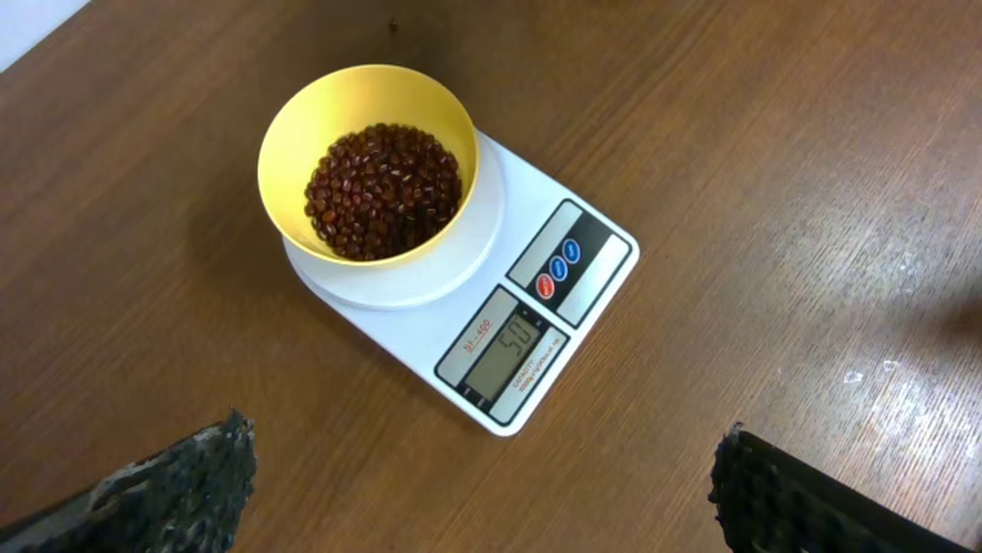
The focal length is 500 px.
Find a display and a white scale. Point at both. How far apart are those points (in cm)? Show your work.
Display: at (516, 338), depth ≈ 30.6 cm
White scale: at (482, 312), depth ≈ 30.8 cm
Difference in the image plane ≈ 2.6 cm
Depth difference = 30.8 − 30.6 = 0.2 cm
Total distance = √(difference in the image plane² + depth difference²) = √(2.6² + 0.2²) = 2.6 cm
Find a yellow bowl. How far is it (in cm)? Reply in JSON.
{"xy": [370, 94], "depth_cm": 29.8}
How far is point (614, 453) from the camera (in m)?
0.304
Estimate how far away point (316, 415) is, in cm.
31.3
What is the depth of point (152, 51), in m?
0.396
